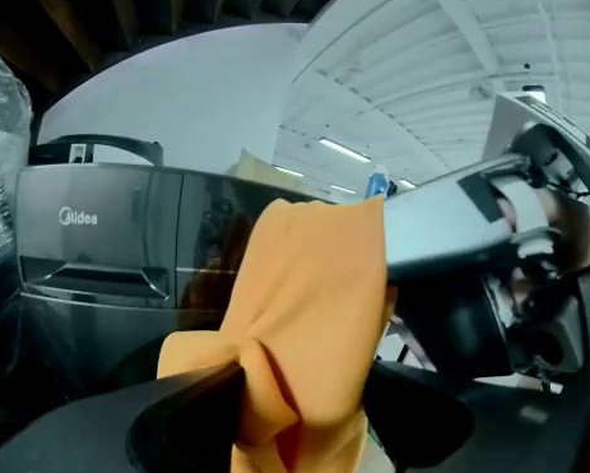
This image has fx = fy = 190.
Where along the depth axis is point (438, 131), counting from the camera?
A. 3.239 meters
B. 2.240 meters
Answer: B
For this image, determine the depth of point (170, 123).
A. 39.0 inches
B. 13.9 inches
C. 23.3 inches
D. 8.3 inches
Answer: A
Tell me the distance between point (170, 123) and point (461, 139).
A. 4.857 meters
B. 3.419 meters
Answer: B
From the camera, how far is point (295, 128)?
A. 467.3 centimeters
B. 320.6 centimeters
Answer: B
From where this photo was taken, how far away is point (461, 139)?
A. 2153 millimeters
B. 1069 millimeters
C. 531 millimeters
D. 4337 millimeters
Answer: A
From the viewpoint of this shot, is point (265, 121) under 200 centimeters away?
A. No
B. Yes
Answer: B
